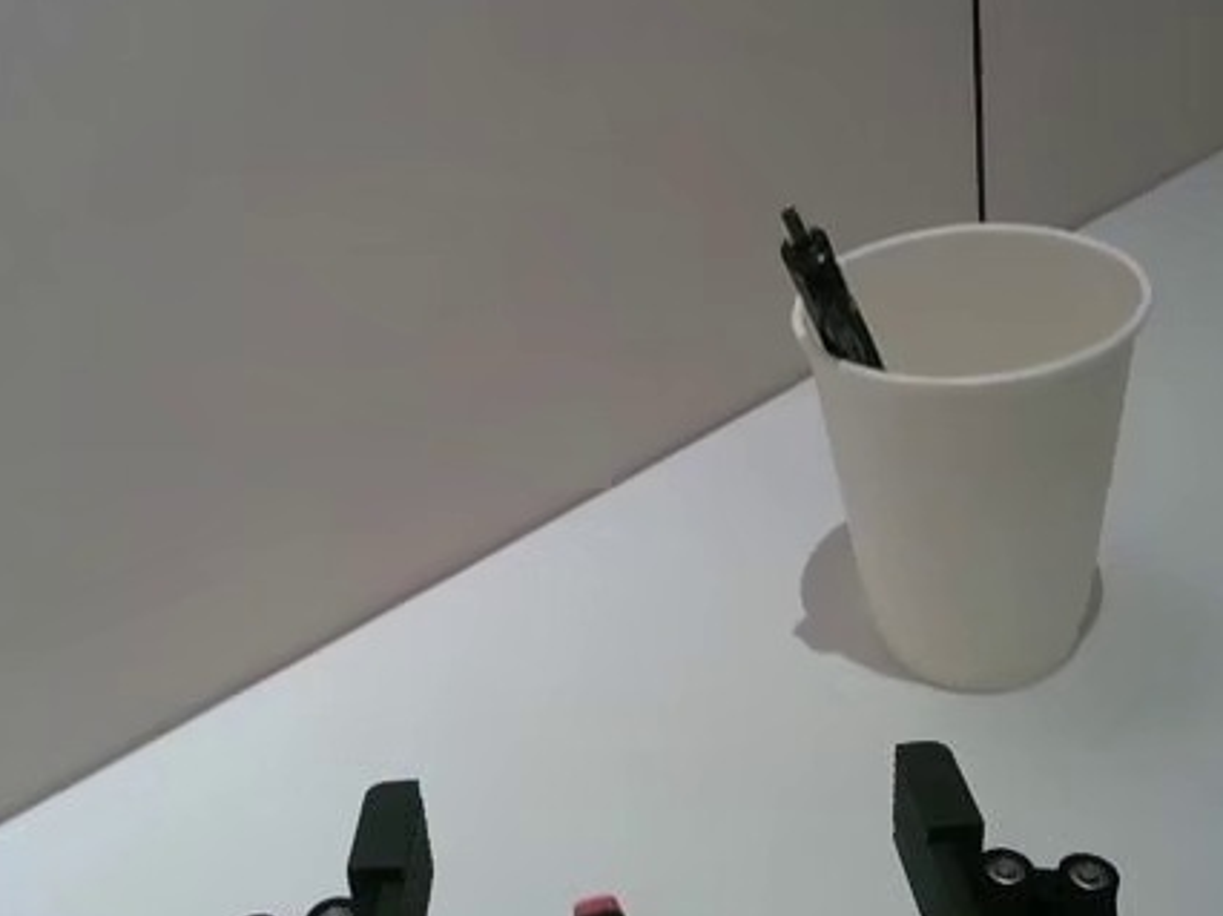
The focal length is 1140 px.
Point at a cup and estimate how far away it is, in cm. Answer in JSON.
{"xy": [971, 449], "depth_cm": 27.2}
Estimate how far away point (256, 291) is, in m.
0.352
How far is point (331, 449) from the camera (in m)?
0.386
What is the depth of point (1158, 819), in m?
0.287
